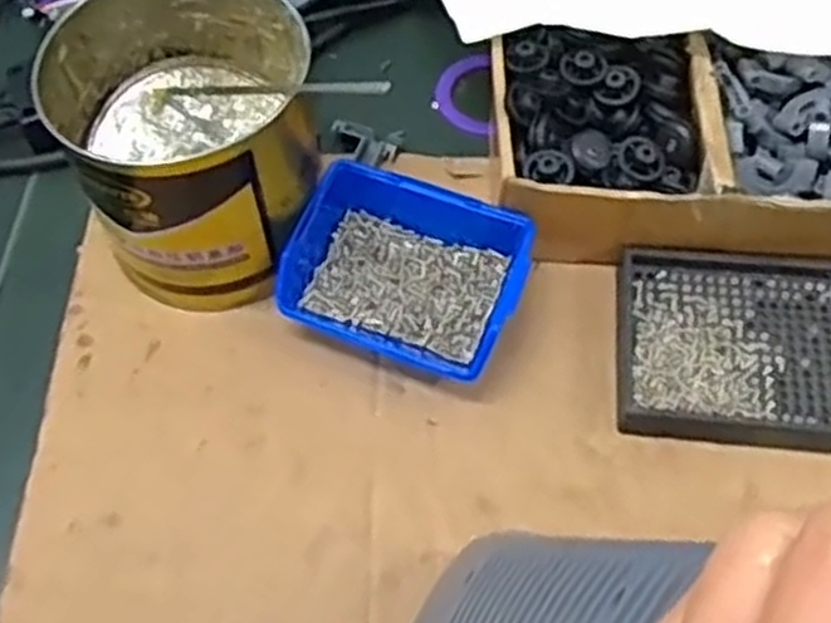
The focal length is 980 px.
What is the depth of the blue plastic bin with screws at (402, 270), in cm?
48.8
